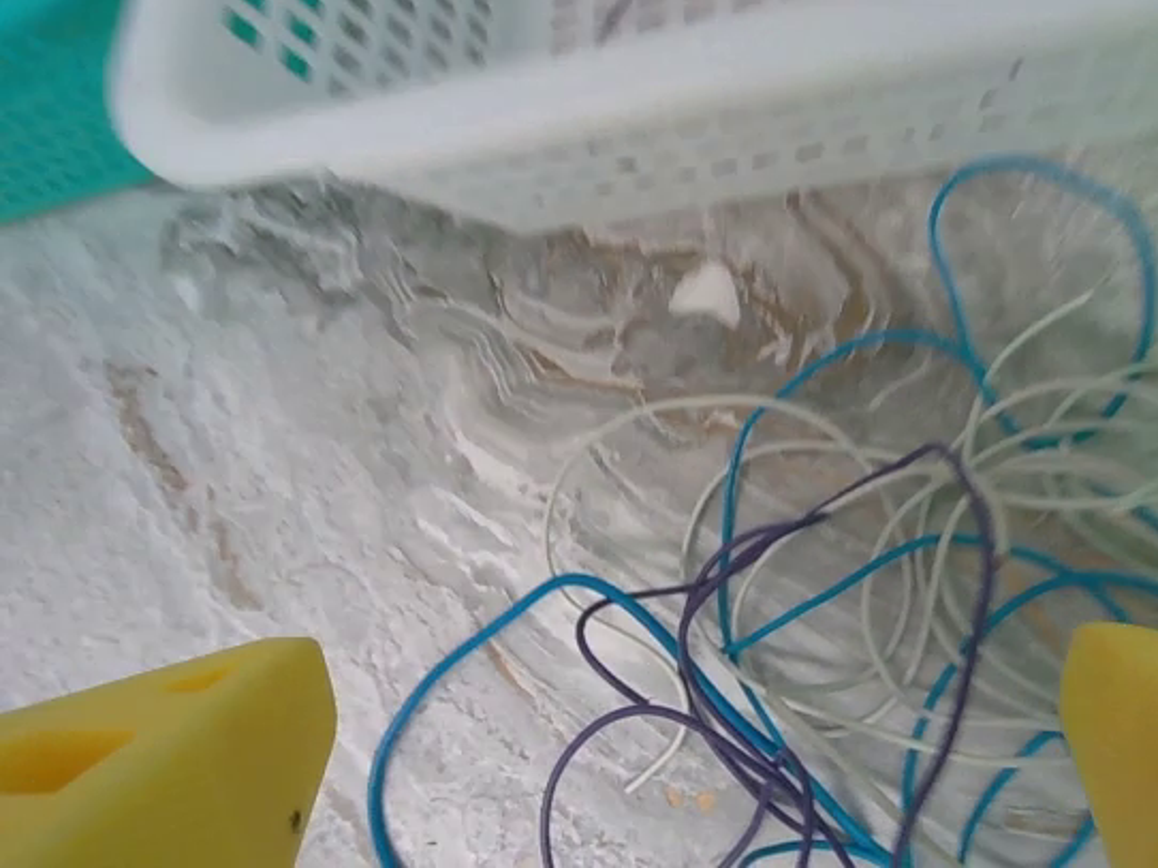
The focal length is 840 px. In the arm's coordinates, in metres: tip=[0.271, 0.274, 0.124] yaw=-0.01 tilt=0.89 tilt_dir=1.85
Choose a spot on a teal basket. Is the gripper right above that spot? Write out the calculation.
Teal basket: at (69, 11)
Spot straight below the gripper: (855, 689)
Offset right in the picture ~ -0.166 m
Offset up in the picture ~ 0.159 m
Picture right, in the arm's axes = (cos(yaw), sin(yaw)) = (cos(-0.01), sin(-0.01)) = (1.000, -0.010)
Picture up, in the arm's axes = (-sin(yaw), cos(yaw)) = (0.010, 1.000)
Move = offset right * picture right + offset up * picture up = -0.166 * (1.000, -0.010) + 0.159 * (0.010, 1.000) = (-0.164, 0.161) m
Goal = tip + move = (0.271, 0.274) + (-0.164, 0.161) = (0.107, 0.435) m
Distance to move = sqrt((-0.164)**2 + 0.161**2) = 0.230 m
Lined up (within 0.02 m)? 0.230 >= 0.02, so no
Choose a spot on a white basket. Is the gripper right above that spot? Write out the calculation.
White basket: at (357, 11)
Spot straight below the gripper: (855, 689)
Offset right in the picture ~ -0.107 m
Offset up in the picture ~ 0.170 m
Picture right, in the arm's axes = (cos(yaw), sin(yaw)) = (cos(-0.01), sin(-0.01)) = (1.000, -0.010)
Picture up, in the arm's axes = (-sin(yaw), cos(yaw)) = (0.010, 1.000)
Move = offset right * picture right + offset up * picture up = -0.107 * (1.000, -0.010) + 0.170 * (0.010, 1.000) = (-0.105, 0.171) m
Goal = tip + move = (0.271, 0.274) + (-0.105, 0.171) = (0.166, 0.445) m
Distance to move = sqrt((-0.105)**2 + 0.171**2) = 0.201 m
Lined up (within 0.02 m)? 0.201 >= 0.02, so no
